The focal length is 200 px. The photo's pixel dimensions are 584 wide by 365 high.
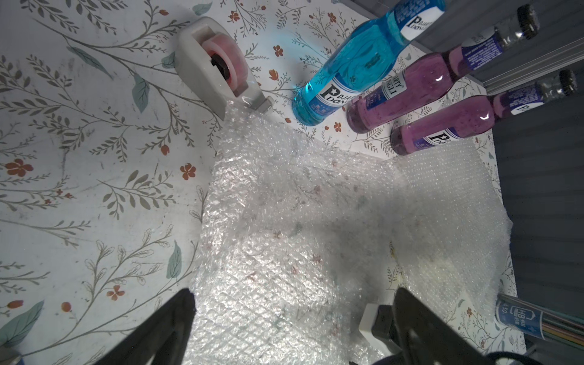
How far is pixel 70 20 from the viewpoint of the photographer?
0.200 m

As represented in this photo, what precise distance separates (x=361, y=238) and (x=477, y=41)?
10.37 inches

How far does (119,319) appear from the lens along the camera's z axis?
188 millimetres

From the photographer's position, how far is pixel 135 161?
21.0cm

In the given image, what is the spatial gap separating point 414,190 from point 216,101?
388 mm

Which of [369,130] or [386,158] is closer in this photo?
[369,130]

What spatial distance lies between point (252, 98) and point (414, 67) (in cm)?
20.0

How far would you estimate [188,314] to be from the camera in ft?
0.298

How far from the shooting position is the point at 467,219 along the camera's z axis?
485mm

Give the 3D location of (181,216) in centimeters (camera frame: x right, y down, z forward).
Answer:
(-12.0, 3.5, 22.2)

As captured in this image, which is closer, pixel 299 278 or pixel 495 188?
pixel 299 278

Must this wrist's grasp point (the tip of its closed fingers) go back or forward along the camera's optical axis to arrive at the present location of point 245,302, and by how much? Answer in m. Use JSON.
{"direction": "forward", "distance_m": 0.144}

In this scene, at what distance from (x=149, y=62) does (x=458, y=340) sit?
317mm

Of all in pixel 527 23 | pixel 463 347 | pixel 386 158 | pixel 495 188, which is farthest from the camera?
pixel 495 188

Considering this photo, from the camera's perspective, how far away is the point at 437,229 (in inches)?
16.85

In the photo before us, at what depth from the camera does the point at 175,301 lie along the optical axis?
0.083m

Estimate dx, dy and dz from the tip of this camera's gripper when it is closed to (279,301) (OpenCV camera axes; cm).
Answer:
(-1.5, 9.0, 16.3)

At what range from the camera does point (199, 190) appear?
0.766 ft

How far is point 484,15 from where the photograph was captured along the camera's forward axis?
1.508ft

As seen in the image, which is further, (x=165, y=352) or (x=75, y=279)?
(x=75, y=279)

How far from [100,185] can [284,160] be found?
19.8 centimetres

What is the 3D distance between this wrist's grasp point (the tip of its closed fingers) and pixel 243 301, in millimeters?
174

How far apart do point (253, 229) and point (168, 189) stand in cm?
10.5

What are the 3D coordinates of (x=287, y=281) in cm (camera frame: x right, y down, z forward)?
(-0.6, 12.0, 26.6)

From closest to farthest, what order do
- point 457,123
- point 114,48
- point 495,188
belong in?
point 114,48, point 457,123, point 495,188

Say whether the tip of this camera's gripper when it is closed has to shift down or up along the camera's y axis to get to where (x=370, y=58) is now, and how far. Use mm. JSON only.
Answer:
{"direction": "up", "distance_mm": 161}

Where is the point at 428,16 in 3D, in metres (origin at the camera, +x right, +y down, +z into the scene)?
(0.105, -0.118, 0.156)
